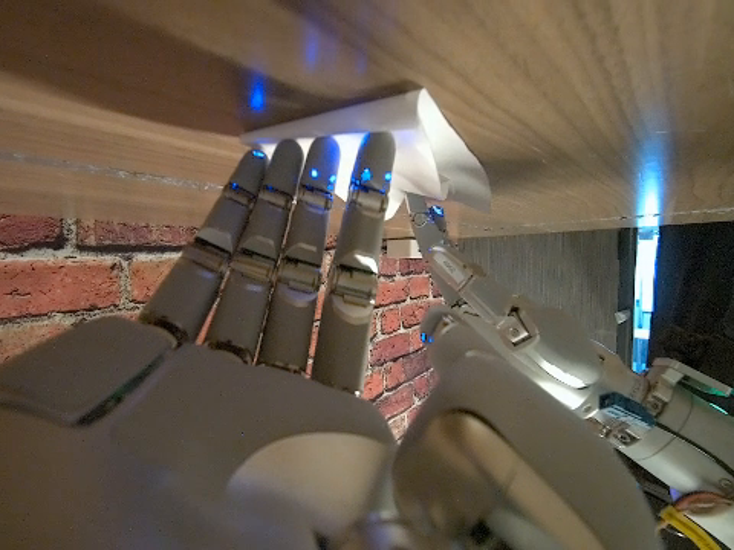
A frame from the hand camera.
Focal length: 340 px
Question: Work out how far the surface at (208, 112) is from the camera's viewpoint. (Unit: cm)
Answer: 12.8 centimeters

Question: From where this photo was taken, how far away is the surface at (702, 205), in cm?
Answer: 44.3 centimeters

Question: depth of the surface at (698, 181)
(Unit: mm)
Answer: 308 millimeters

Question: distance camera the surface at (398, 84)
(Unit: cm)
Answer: 11.9 centimeters

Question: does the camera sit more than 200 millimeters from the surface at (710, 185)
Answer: Yes

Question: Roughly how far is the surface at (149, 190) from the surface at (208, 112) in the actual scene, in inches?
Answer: 6.3 inches

